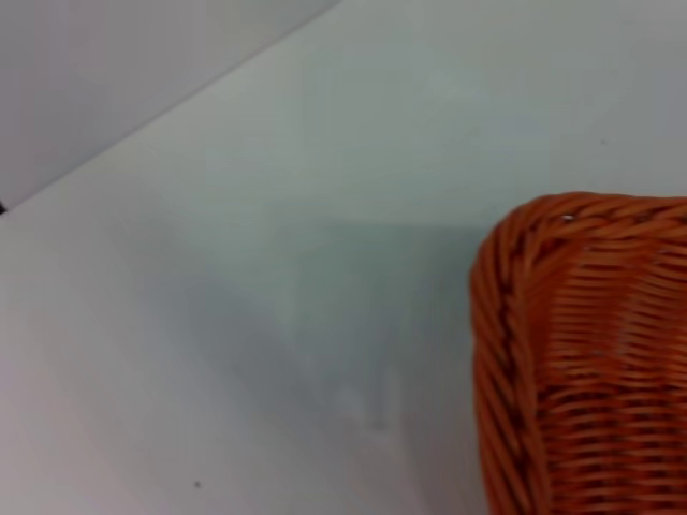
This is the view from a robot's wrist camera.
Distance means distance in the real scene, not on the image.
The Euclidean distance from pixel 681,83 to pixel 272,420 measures 0.27 metres.
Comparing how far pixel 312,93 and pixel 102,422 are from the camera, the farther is pixel 312,93.
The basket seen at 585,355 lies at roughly 0.27 metres from the camera.
